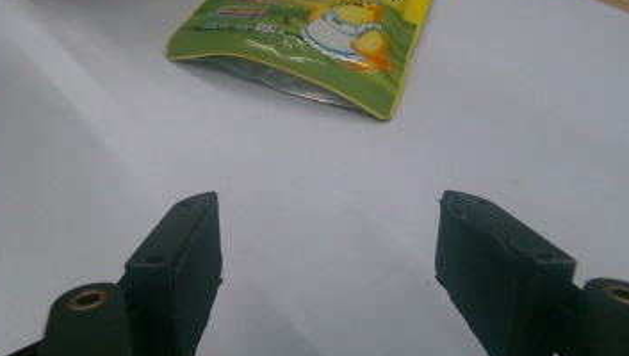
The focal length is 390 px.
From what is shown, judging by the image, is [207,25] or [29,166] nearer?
[29,166]

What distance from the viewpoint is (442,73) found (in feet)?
0.850

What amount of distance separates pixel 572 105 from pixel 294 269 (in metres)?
0.210

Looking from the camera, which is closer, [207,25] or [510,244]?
[510,244]

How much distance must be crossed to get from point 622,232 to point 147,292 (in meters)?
0.218

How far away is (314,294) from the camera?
15.4cm

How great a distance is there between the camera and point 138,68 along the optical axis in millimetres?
233

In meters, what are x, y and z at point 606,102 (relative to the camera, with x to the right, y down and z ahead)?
(0.187, -0.048, 0.256)

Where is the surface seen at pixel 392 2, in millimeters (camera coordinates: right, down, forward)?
(54, -121, 274)

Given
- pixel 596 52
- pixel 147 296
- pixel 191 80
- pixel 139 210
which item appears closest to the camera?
pixel 147 296

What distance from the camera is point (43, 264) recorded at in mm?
149

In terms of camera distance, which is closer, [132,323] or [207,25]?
[132,323]

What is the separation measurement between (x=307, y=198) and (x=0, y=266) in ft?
0.426

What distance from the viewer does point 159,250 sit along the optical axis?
0.229 feet

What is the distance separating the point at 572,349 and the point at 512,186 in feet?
0.500

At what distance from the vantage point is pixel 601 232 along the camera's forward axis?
0.623 feet

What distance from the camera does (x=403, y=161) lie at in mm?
206

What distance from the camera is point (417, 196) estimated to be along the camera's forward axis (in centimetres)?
19.2

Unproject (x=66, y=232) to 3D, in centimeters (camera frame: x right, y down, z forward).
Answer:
(-10.6, 2.3, 16.0)

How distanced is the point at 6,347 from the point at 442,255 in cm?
15.0

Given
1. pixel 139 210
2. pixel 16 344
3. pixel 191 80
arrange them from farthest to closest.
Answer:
1. pixel 191 80
2. pixel 139 210
3. pixel 16 344

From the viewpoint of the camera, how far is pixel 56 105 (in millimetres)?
206
